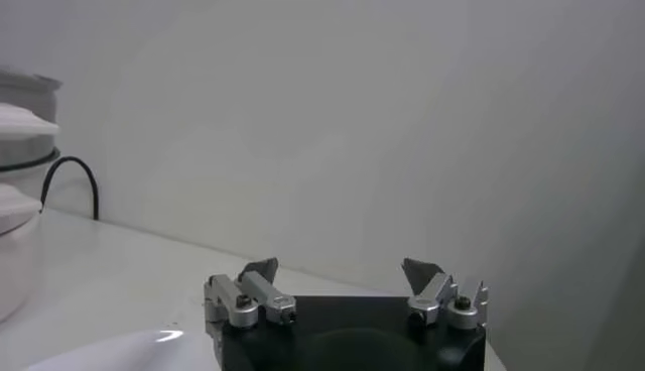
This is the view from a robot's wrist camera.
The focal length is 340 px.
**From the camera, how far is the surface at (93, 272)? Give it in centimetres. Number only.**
40.2

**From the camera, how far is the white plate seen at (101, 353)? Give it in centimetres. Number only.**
25.6

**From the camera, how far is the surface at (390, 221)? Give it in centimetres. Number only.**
49.3

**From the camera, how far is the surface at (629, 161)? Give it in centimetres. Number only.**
43.3

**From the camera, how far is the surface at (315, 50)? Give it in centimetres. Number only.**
46.4

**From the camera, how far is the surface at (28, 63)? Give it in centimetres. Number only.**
52.8

